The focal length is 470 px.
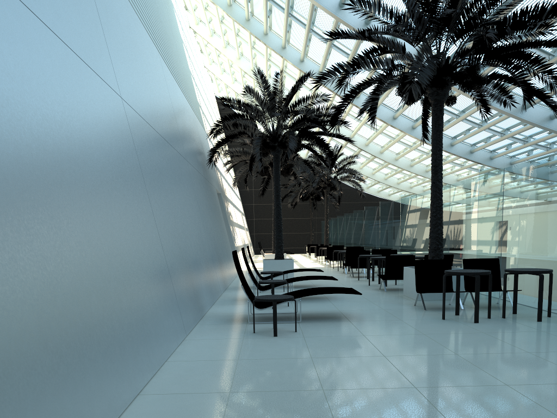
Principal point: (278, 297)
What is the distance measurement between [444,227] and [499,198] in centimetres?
289

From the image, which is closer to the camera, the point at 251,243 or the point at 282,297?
the point at 282,297

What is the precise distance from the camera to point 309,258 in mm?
31342

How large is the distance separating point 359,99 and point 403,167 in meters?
7.42

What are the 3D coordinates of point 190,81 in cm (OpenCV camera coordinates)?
(-331, -811, 1786)

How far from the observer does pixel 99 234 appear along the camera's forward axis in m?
4.16

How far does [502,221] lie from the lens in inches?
379

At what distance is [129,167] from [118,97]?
1081mm

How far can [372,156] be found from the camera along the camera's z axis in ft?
99.3

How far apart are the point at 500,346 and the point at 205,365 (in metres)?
3.50

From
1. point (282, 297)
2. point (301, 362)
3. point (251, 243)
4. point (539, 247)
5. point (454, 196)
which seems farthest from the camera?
point (251, 243)

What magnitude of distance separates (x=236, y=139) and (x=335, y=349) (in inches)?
472

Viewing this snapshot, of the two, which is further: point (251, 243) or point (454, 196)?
point (251, 243)

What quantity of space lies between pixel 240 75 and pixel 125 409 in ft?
96.1

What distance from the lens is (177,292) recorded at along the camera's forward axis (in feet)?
22.1

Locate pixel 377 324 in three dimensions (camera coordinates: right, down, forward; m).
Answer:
(1.52, 0.41, 7.29)

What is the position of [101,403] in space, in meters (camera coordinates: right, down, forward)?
(-1.26, 0.75, 3.38)

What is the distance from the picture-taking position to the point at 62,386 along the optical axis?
2.89 m

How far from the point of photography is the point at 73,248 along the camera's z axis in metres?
3.55

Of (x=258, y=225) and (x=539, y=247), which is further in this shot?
(x=258, y=225)

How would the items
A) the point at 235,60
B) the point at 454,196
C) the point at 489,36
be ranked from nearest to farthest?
the point at 489,36 → the point at 454,196 → the point at 235,60

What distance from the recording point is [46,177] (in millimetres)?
3378

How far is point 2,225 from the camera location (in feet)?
8.72
